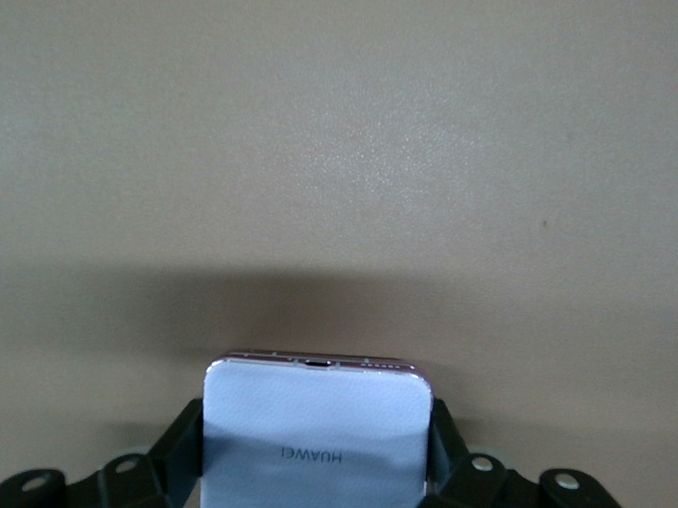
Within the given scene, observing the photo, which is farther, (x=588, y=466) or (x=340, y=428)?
(x=588, y=466)

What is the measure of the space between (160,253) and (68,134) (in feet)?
0.17

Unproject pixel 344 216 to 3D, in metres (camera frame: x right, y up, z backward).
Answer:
(0.001, 0.015, -0.143)

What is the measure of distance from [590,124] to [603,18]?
3.6 centimetres

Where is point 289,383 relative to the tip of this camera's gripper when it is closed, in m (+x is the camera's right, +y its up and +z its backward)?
(-0.006, 0.022, 0.034)

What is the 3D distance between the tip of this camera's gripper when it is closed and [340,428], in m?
0.04

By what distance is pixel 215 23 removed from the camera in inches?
5.40

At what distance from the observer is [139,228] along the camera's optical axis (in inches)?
5.58

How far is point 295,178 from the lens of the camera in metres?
0.14

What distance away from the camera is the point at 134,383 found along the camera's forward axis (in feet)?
0.47

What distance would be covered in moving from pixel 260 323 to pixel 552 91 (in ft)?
0.43

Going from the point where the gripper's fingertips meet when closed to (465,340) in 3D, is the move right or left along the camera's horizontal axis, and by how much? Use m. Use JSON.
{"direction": "right", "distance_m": 0.054}

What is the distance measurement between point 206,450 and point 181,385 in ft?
0.08

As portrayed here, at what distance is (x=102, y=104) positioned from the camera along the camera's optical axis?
0.14 m

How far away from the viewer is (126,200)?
5.54 inches

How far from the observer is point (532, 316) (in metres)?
0.15

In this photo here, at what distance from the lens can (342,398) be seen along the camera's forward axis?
0.426 ft

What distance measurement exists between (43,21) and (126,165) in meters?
0.05

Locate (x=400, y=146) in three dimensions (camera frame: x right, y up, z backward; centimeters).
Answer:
(2.0, 3.9, -14.2)

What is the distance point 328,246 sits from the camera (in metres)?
0.14

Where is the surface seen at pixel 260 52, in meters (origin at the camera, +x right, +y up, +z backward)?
(-0.028, 0.070, -0.138)

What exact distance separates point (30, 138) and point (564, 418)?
21.2cm
